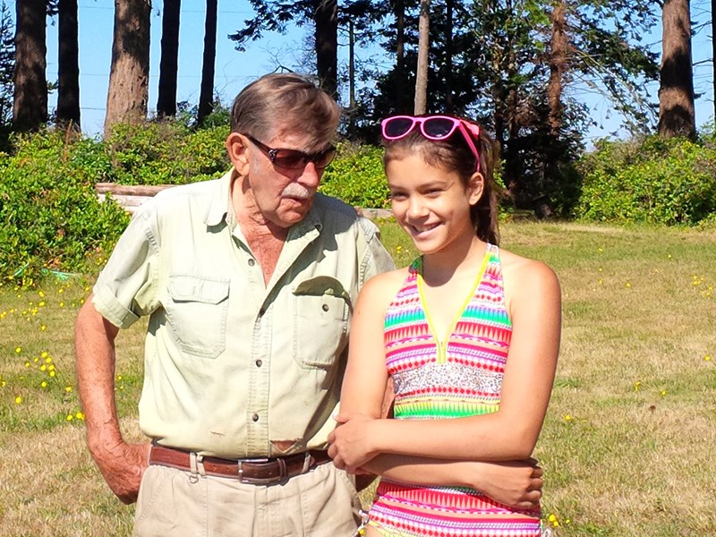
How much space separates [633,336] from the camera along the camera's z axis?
9898 millimetres

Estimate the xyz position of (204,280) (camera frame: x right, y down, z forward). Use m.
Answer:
(-0.43, 0.03, 3.03)

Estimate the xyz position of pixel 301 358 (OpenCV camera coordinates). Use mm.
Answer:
(-157, 249, 3014)

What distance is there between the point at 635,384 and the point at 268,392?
18.2 ft

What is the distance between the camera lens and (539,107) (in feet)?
82.7

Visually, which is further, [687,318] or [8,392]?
[687,318]

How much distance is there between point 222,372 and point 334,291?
0.40m

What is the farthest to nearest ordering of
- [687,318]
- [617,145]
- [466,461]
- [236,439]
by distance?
[617,145]
[687,318]
[236,439]
[466,461]

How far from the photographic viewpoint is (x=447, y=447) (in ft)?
7.98

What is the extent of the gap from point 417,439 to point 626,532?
3.01m

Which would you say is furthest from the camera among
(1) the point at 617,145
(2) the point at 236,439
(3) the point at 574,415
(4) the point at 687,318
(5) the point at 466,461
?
(1) the point at 617,145

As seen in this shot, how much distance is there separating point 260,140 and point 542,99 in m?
23.1

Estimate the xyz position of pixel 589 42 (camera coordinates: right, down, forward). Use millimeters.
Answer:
(5375, -5250, 25328)

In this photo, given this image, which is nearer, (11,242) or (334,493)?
(334,493)

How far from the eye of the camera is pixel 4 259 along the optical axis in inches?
488

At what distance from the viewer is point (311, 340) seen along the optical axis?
3.02 meters

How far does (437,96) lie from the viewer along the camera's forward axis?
27594mm

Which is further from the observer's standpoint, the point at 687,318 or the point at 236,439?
the point at 687,318

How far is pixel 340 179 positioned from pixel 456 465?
55.9 ft

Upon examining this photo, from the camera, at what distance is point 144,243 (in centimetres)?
310

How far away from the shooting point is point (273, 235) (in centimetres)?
310

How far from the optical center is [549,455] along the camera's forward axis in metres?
6.25

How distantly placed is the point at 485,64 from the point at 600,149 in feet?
13.0
